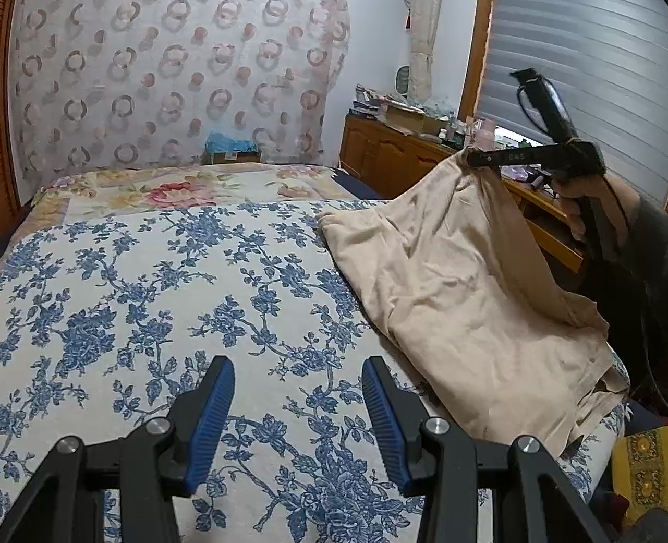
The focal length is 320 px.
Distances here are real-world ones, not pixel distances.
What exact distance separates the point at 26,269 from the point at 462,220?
478mm

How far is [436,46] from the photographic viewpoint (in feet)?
5.934

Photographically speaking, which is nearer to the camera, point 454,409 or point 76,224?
point 454,409

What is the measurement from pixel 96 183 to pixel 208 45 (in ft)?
3.827

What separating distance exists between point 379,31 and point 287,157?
1272 mm

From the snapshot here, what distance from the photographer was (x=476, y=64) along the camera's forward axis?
1627 millimetres

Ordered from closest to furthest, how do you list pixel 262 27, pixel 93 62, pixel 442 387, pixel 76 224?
pixel 442 387 < pixel 76 224 < pixel 93 62 < pixel 262 27

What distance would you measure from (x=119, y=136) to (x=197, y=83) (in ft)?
1.923

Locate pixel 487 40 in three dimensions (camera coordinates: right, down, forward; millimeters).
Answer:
(1050, -1494, 1506)

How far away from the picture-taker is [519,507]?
0.155 feet

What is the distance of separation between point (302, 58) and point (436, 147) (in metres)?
1.082

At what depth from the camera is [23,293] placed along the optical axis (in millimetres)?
189

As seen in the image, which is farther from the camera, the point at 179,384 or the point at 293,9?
the point at 293,9

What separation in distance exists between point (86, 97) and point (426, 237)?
6.725 feet

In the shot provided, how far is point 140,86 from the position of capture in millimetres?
1422

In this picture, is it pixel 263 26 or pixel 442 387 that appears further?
pixel 263 26

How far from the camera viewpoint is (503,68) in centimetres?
151.2

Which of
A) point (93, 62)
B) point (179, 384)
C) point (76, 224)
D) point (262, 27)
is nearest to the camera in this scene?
point (179, 384)

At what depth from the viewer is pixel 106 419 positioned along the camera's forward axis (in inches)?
5.39

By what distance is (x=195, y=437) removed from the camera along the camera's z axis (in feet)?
0.235

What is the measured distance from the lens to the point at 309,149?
87.01 inches

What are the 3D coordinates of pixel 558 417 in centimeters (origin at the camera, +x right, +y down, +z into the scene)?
(17.2, 10.5, 17.7)

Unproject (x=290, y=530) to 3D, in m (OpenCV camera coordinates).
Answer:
(-0.017, 0.127, 0.119)
